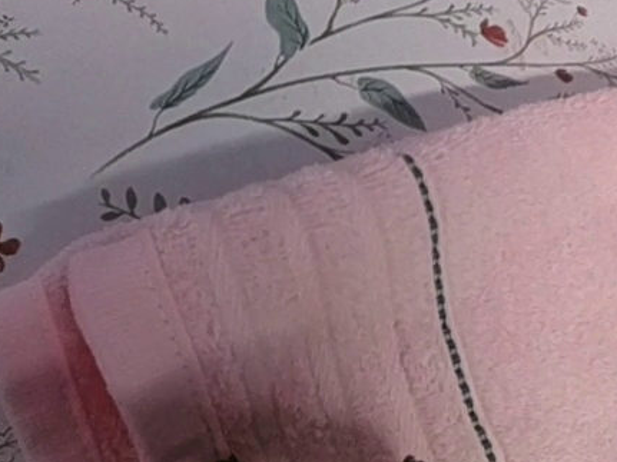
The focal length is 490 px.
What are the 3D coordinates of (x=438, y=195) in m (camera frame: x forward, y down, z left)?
(0.110, -0.008, -0.030)

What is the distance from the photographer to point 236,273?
0.096 m

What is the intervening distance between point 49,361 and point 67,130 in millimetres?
57

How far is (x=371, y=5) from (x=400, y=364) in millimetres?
109

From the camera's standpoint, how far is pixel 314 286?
99mm

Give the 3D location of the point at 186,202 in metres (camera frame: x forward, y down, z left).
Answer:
(0.115, -0.007, 0.029)

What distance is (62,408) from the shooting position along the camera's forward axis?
0.308ft

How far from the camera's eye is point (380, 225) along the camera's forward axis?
0.344ft

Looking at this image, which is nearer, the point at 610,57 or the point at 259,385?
the point at 259,385

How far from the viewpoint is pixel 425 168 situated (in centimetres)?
11.1

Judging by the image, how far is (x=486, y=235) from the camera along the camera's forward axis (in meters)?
0.111

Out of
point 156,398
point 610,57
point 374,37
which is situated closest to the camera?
point 156,398

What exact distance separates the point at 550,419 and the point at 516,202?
0.182ft

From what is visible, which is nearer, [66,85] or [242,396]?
[242,396]

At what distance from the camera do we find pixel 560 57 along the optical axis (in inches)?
6.18

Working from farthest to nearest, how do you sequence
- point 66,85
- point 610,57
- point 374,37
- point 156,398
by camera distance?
point 610,57, point 374,37, point 66,85, point 156,398

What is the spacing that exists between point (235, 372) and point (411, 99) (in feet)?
0.298

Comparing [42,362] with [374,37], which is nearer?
[42,362]

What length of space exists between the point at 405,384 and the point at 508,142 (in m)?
0.067

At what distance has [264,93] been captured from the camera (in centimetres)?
12.7

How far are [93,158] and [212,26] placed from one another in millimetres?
50

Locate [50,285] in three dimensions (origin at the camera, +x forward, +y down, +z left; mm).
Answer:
(98, 12, 57)

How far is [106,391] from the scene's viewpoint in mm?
94
